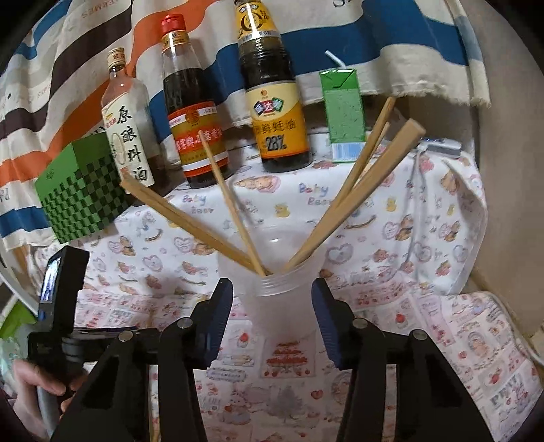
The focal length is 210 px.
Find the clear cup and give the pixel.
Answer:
[282,296]

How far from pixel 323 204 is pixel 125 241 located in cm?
27.6

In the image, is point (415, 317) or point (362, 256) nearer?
point (415, 317)

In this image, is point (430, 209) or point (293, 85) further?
point (430, 209)

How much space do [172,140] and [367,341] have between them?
30.2 centimetres

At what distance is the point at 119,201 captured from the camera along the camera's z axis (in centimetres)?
25.3

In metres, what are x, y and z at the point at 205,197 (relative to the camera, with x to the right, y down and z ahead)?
(-0.075, -0.035, 0.222)

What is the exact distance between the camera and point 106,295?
31.1 cm

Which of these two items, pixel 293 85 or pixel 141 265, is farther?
pixel 141 265

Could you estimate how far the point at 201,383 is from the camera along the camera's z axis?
0.16 m

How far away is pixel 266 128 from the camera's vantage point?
0.20 m

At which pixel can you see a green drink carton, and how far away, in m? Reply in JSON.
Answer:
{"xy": [343, 116], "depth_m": 0.187}

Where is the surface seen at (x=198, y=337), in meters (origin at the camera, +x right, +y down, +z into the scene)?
(-0.029, 0.043, 0.071)

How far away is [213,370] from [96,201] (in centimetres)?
25.5

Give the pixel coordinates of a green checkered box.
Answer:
(82, 194)

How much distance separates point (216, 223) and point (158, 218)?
3.03 inches

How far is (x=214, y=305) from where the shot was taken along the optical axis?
0.297 feet

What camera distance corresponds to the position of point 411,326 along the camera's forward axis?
165 mm

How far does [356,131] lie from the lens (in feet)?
0.63

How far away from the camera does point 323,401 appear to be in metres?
0.13
